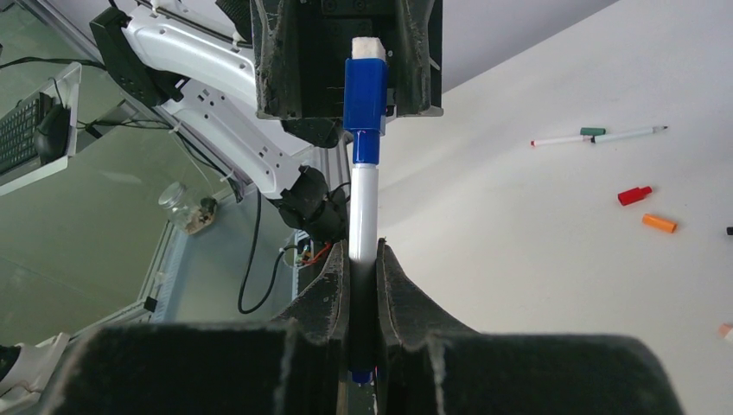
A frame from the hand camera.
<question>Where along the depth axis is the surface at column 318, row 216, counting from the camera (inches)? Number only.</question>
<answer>24.1</answer>
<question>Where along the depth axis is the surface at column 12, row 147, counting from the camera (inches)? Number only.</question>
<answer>29.0</answer>
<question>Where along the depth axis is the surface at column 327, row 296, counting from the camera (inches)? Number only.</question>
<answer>3.6</answer>
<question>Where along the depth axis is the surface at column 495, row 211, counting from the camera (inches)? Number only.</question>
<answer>21.1</answer>
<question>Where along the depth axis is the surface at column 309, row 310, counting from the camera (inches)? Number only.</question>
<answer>3.2</answer>
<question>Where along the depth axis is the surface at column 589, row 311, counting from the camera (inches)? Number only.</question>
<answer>15.7</answer>
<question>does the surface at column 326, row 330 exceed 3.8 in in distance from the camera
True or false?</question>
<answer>false</answer>
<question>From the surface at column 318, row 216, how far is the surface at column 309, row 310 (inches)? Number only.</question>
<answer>21.1</answer>
